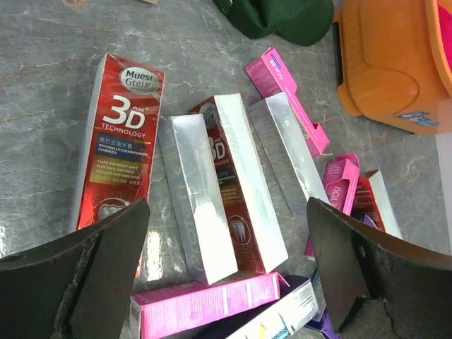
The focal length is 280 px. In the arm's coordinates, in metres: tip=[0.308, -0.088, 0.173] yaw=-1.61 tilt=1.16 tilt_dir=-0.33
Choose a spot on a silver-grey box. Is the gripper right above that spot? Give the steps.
Silver-grey box: pixel (272, 116)
Where the gripper would land: (142, 215)
Offset right in the picture: about 0.141 m
Offset up in the picture: about 0.124 m
Picture right, in the arm's axes = (cos(yaw), sin(yaw)) = (cos(-1.61), sin(-1.61)) = (-0.039, -0.999)
Picture up, in the arm's axes = (-sin(yaw), cos(yaw)) = (0.999, -0.039)
Move = offset right * picture right + offset up * picture up = 0.141 * (-0.039, -0.999) + 0.124 * (0.999, -0.039) = (0.118, -0.146) m
New position = tip + move = (0.308, -0.088) + (0.118, -0.146) = (0.426, -0.234) m
Length of the move = sqrt(0.118^2 + (-0.146)^2) = 0.188 m
Lined up (within 0.02 m)? 0.188 >= 0.02, so no
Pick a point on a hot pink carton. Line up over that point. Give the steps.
Hot pink carton: pixel (164, 312)
Where the gripper would land: (142, 215)
Offset right in the picture: about 0.014 m
Offset up in the picture: about -0.087 m
Picture right, in the arm's axes = (cos(yaw), sin(yaw)) = (cos(-1.61), sin(-1.61)) = (-0.039, -0.999)
Picture up, in the arm's axes = (-sin(yaw), cos(yaw)) = (0.999, -0.039)
Move = offset right * picture right + offset up * picture up = 0.014 * (-0.039, -0.999) + (-0.087) * (0.999, -0.039) = (-0.087, -0.011) m
New position = tip + move = (0.308, -0.088) + (-0.087, -0.011) = (0.221, -0.099) m
Length of the move = sqrt((-0.087)^2 + (-0.011)^2) = 0.088 m
Lined up to begin with (within 0.02 m)? 0.088 >= 0.02, so no
